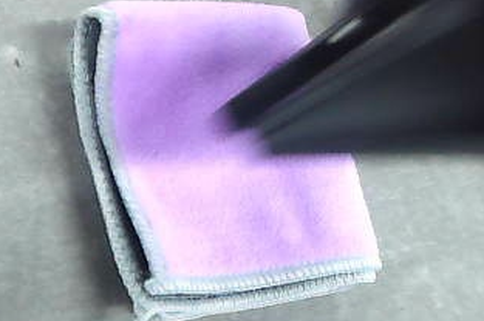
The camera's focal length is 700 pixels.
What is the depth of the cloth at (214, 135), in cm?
28.8
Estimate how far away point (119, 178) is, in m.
0.275
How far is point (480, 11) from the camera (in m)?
0.162
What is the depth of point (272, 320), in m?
0.292
